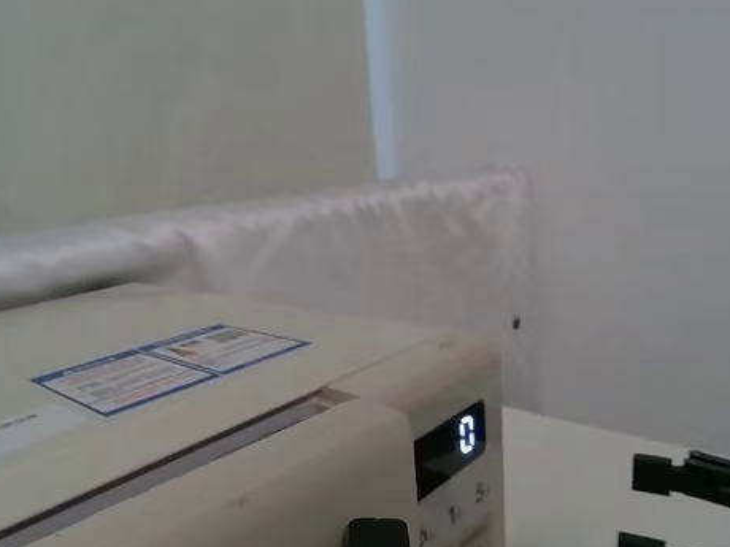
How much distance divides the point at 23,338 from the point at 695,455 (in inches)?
13.33

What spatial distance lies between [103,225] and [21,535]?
343 mm

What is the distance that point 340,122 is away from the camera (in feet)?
2.826

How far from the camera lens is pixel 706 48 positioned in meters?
0.738

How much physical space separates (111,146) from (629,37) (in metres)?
0.606

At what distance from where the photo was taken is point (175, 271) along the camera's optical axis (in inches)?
18.73

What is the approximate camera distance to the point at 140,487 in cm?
16.2

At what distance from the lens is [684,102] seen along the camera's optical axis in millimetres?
759

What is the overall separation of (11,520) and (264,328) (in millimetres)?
156

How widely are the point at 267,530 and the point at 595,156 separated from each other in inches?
30.30

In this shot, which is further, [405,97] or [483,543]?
[405,97]

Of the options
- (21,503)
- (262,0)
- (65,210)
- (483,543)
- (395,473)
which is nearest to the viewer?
(21,503)

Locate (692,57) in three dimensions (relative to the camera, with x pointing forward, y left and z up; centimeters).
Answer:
(74.6, -37.4, 24.6)

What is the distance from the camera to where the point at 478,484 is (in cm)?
25.4

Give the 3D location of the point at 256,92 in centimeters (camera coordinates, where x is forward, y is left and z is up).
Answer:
(73.2, 12.5, 20.7)

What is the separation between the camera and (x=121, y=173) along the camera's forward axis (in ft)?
1.927

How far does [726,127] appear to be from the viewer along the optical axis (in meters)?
0.742

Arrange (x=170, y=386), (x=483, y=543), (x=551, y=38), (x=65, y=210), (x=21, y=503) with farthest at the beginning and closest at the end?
1. (x=551, y=38)
2. (x=65, y=210)
3. (x=483, y=543)
4. (x=170, y=386)
5. (x=21, y=503)

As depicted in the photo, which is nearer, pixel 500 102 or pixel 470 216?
pixel 470 216

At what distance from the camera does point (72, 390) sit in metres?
0.223

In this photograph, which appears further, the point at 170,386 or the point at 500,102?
the point at 500,102

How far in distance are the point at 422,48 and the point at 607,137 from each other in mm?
288

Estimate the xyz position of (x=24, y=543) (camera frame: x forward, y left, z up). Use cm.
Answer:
(14.5, 8.3, -6.5)
